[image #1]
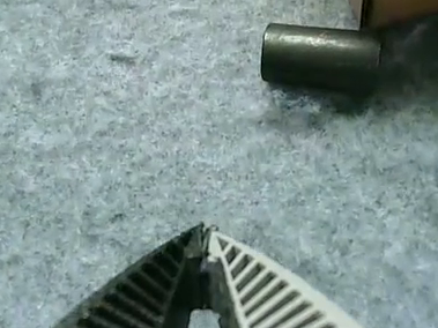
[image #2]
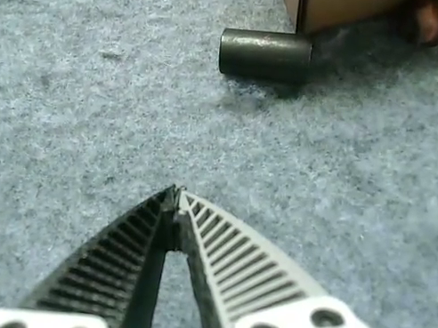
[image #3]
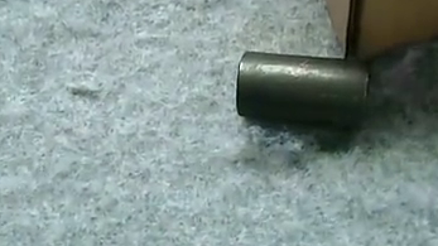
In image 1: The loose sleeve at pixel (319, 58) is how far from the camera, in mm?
Around 151 mm.
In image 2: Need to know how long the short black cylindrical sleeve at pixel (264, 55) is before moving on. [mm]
Around 34 mm.
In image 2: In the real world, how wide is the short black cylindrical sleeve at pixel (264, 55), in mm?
Around 17 mm.
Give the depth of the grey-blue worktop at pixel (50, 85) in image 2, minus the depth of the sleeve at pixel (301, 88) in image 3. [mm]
30 mm.
